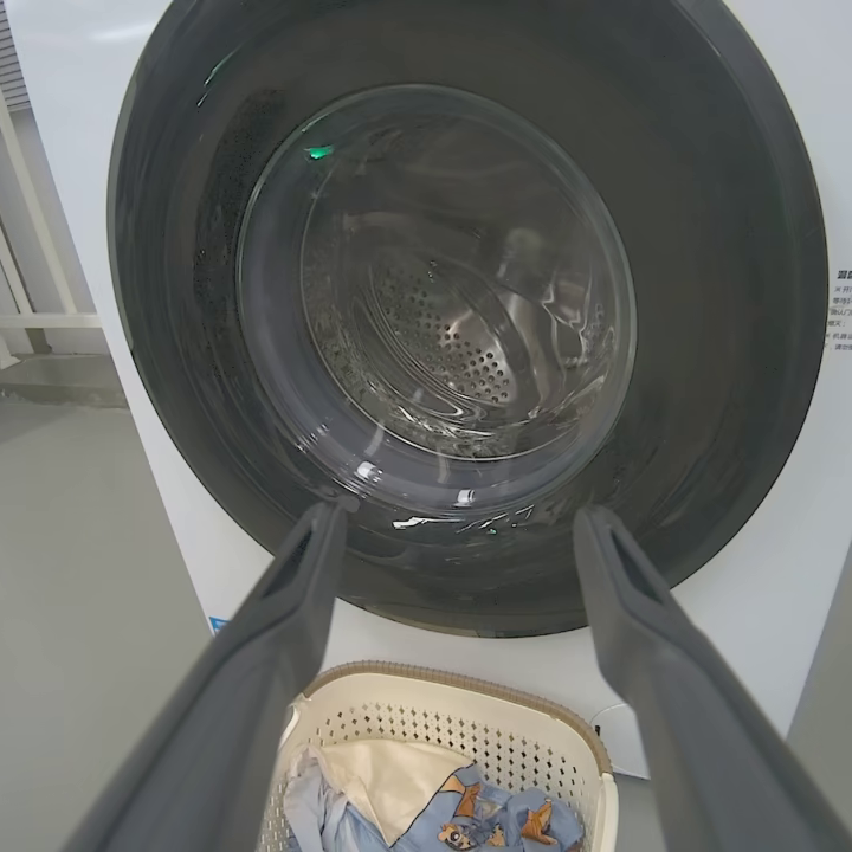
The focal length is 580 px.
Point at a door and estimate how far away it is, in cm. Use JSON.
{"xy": [727, 297], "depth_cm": 29.8}
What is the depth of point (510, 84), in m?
0.301
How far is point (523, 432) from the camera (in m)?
0.437
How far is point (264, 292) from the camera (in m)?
0.447
